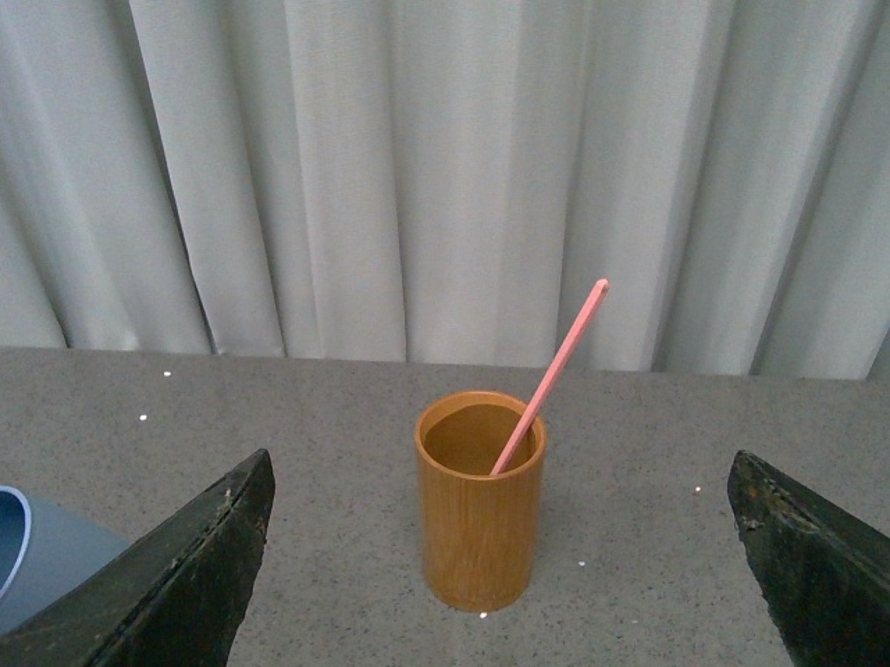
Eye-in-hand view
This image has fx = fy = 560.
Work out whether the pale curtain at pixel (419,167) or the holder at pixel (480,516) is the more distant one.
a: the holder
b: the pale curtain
b
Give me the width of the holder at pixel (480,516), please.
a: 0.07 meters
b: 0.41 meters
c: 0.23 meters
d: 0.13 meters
a
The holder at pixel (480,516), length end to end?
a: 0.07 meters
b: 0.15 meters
b
